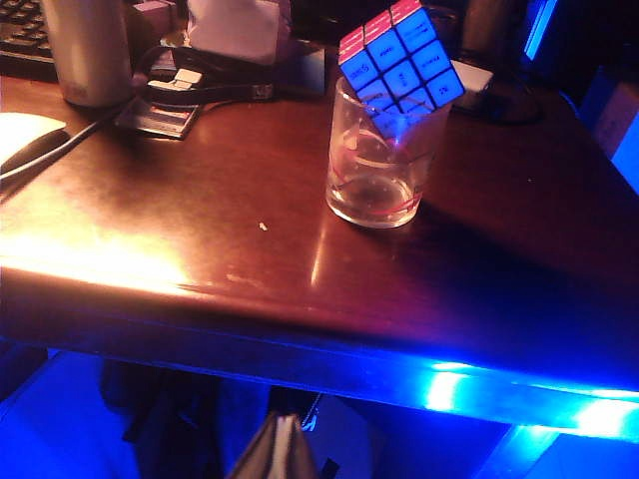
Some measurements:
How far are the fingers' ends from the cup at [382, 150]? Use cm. 23.2 centimetres
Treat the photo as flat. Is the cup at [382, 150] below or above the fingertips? above
